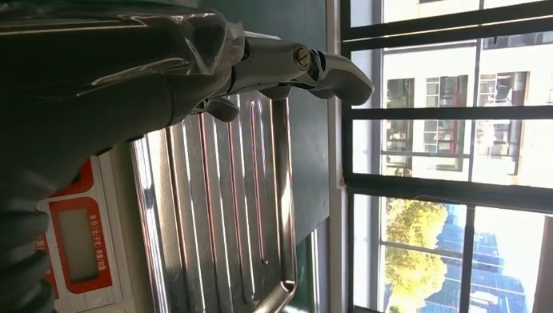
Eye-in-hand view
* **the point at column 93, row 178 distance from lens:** 20.4 cm.
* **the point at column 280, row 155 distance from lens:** 39.1 cm.
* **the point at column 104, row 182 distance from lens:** 20.8 cm.
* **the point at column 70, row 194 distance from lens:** 19.9 cm.
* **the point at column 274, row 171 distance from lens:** 39.5 cm.
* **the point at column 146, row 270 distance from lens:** 23.3 cm.
